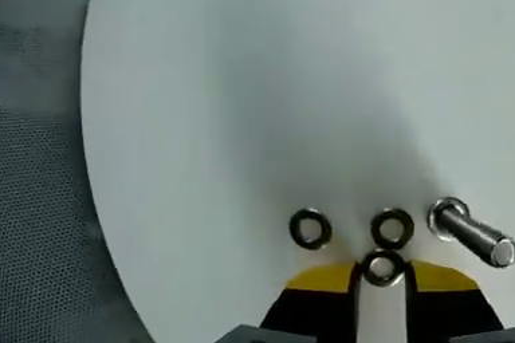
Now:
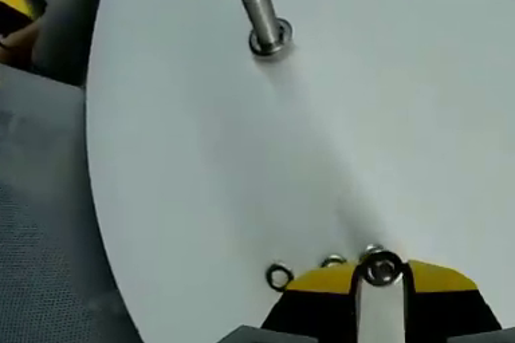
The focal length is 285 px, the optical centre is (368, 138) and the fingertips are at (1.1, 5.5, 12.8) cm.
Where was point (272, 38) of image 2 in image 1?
out of view
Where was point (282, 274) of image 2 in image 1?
[314, 223]
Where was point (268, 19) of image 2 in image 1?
out of view
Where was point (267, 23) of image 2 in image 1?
out of view
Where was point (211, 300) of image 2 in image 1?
[207, 255]
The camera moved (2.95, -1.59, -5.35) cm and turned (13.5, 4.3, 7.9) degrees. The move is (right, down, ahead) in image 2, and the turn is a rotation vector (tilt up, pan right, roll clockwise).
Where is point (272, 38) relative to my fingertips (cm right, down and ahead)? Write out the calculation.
Match in image 1: out of view, so can't triangulate
Depth ≈ 19.7 cm
Right of the camera ≈ -7.2 cm
Down from the camera ≈ -7.6 cm
Offset = (right, down, depth) − fingertips = (-7.2, -7.6, 19.7) − (1.1, 5.5, 12.8) = (-8.3, -13.1, 6.9) cm
Would the fingertips close on that exact spot? no
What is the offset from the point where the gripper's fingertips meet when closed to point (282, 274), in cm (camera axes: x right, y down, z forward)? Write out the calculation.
Match in image 1: (314, 223)
Lens distortion: too large to triangulate
Depth ≈ 16.1 cm
Right of the camera ≈ -5.5 cm
Down from the camera ≈ 8.7 cm
Offset = (right, down, depth) − fingertips = (-5.5, 8.7, 16.1) − (1.1, 5.5, 12.8) = (-6.6, 3.2, 3.3) cm
Would the fingertips close on that exact spot? no
